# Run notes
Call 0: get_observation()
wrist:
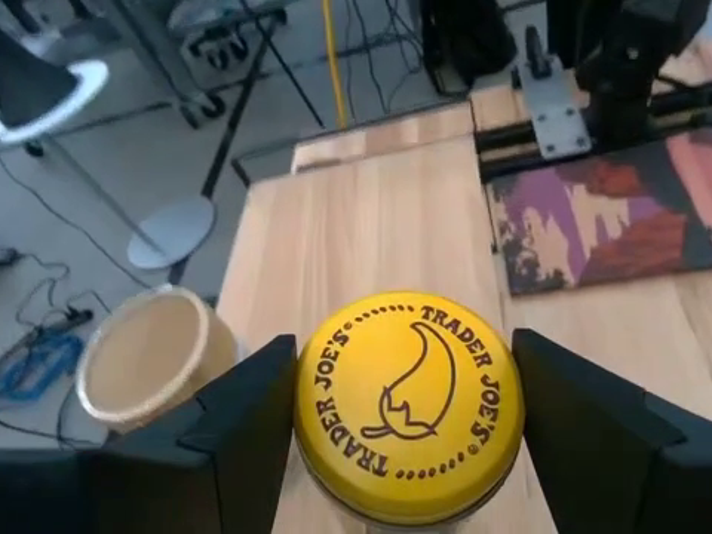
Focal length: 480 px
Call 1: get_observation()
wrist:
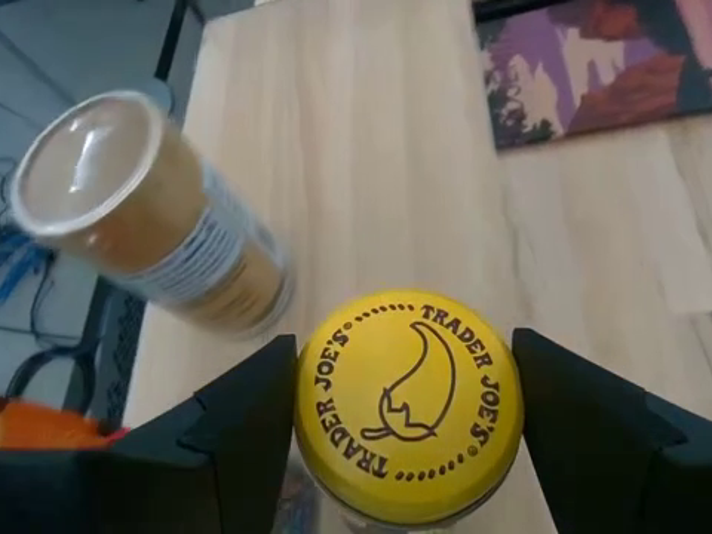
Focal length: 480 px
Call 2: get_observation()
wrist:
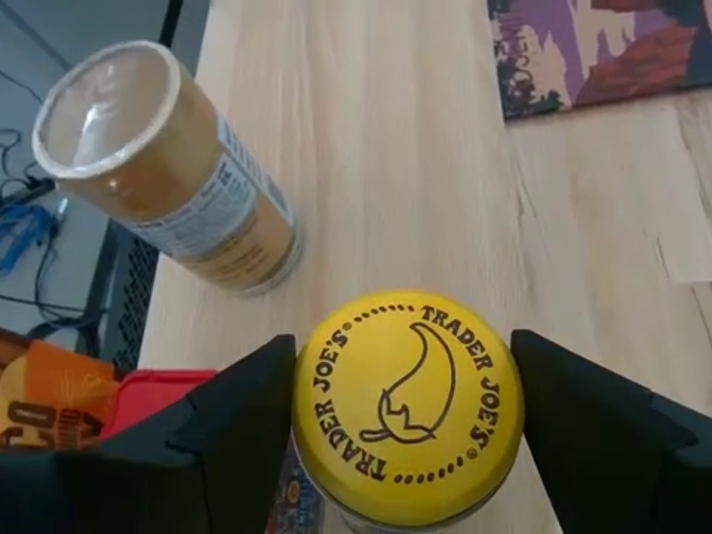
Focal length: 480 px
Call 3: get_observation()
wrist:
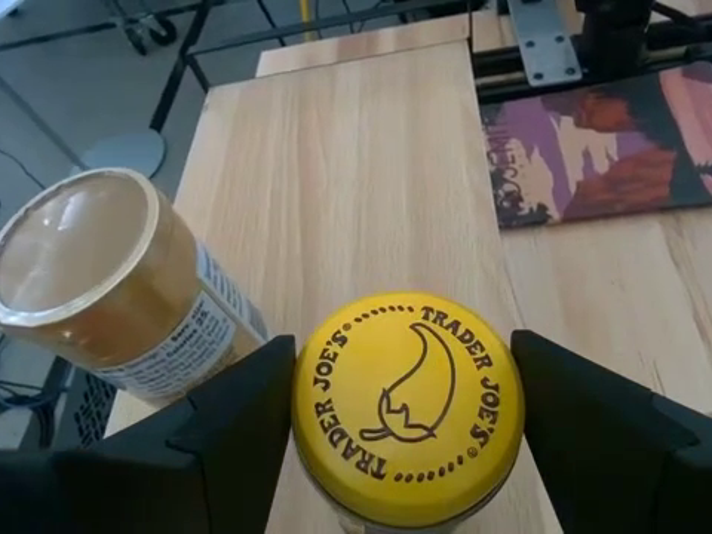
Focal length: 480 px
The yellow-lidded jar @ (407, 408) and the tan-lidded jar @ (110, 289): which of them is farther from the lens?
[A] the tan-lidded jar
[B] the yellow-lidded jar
A
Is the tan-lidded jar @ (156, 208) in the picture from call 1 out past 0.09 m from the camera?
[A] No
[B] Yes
B
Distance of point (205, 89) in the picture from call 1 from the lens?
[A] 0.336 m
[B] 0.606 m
A
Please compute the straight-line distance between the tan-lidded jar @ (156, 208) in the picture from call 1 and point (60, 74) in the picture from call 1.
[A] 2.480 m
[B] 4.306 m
A
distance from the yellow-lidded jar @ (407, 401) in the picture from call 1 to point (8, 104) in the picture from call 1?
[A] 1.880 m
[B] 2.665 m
B
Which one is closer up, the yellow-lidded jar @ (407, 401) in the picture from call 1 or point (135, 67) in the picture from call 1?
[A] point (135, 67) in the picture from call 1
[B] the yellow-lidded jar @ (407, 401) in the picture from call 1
B
